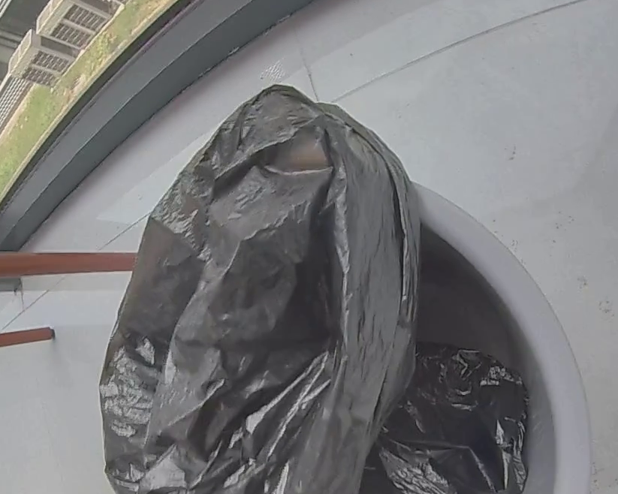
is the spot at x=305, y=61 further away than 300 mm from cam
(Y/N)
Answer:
Y
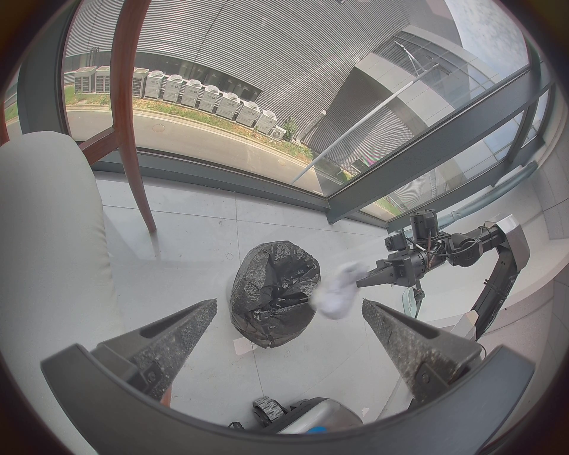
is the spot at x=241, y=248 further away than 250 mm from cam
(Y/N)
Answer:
Y
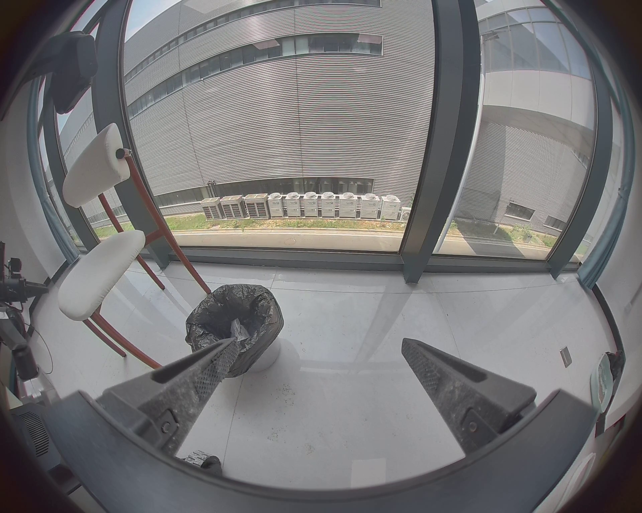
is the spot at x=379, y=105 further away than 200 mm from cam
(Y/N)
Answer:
Y
